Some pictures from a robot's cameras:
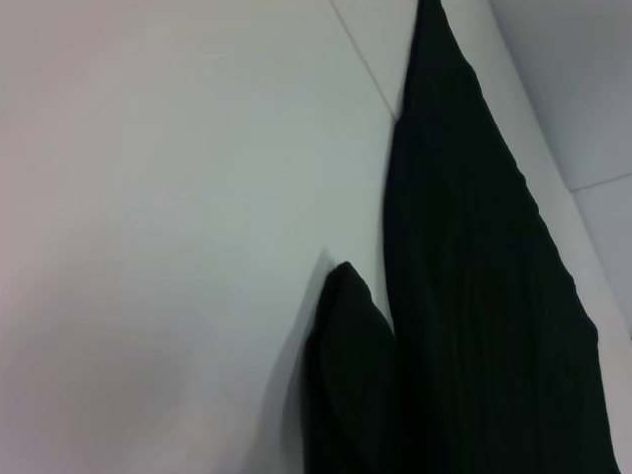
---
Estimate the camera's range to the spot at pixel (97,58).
18.3 centimetres

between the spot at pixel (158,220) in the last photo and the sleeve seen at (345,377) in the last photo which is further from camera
The sleeve seen at (345,377) in the last photo

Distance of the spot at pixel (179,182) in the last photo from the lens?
19.8 centimetres

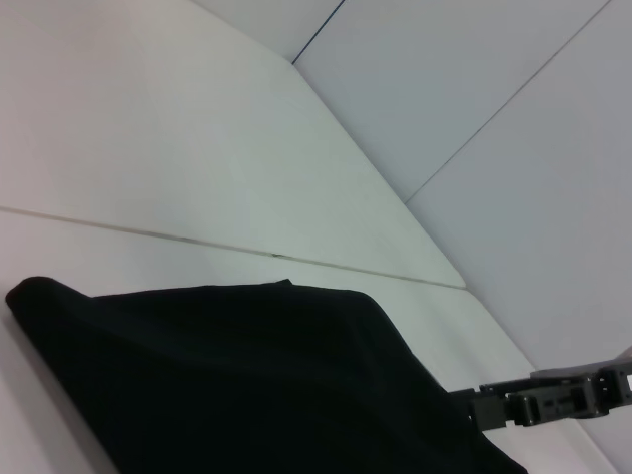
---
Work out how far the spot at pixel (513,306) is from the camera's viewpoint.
90.0 centimetres

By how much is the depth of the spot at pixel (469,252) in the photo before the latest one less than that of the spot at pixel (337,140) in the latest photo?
56.9 centimetres

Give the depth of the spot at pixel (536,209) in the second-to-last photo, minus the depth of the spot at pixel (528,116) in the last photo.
-23.0 centimetres

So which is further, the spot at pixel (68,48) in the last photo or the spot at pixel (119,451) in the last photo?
The spot at pixel (68,48) in the last photo

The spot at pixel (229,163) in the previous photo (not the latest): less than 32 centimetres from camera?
Yes

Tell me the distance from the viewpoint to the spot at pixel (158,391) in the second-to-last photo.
16.6 centimetres

